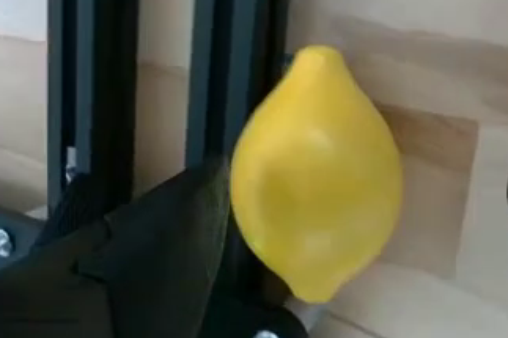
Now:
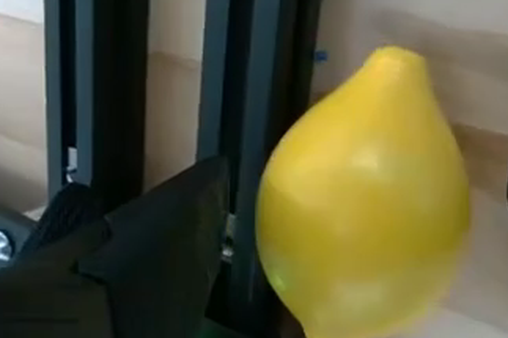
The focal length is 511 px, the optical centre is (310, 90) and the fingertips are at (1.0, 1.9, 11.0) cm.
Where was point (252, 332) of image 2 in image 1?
[236, 295]
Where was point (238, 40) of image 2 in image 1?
[220, 46]
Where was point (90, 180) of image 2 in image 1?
[89, 173]
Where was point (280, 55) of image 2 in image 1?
[256, 60]
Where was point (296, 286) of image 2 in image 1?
[271, 247]
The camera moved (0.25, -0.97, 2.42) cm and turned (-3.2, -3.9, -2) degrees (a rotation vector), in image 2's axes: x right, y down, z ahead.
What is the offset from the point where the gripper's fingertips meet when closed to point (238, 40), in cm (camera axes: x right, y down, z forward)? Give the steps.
Match in image 1: (220, 46)
Lens distortion: small
Corrected for the turn = (220, 46) rotated by (3.2, 3.9, 2) degrees = (257, 15)
Disparity in y = 15 - 40 = -25 px
Pixels from centre = 15 - 90 = -75 px
Depth = (focal length * move down - pixels from centre * move ahead) / disparity = (511 * (-0.97) - (-75) * 2.42) / (-25) = (-495.67 - (-181.5)) / (-25) = -314.17 / (-25) = 12.6 cm
Right of the camera = (x - centre x) * depth / focal length = (238 - 310) * 12.6 / 511 = -1.8 cm
Down from the camera = (y - centre y) * depth / focal length = (40 - 90) * 12.6 / 511 = -1.2 cm
From the fingertips = (right, down, depth) - fingertips = (-1.8, -1.2, 12.6) - (1.0, 1.9, 11.0) = (-2.8, -3.1, 1.6) cm
Between the fingers? no
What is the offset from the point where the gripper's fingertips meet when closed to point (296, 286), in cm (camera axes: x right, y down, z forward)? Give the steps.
Match in image 1: (271, 247)
Lens distortion: small
Corrected for the turn = (271, 247) rotated by (3.2, 3.9, 2) degrees = (301, 215)
Disparity in y = 215 - 286 = -71 px
Pixels from centre = 215 - 90 = 125 px
Depth = (focal length * move down - pixels from centre * move ahead) / disparity = (511 * (-0.97) - 125 * 2.42) / (-71) = (-495.67 - 302.5) / (-71) = -798.17 / (-71) = 11.2 cm
Right of the camera = (x - centre x) * depth / focal length = (296 - 310) * 11.2 / 511 = -0.3 cm
Down from the camera = (y - centre y) * depth / focal length = (286 - 90) * 11.2 / 511 = 4.3 cm
From the fingertips = (right, down, depth) - fingertips = (-0.3, 4.3, 11.2) - (1.0, 1.9, 11.0) = (-1.3, 2.4, 0.2) cm
Between the fingers? no
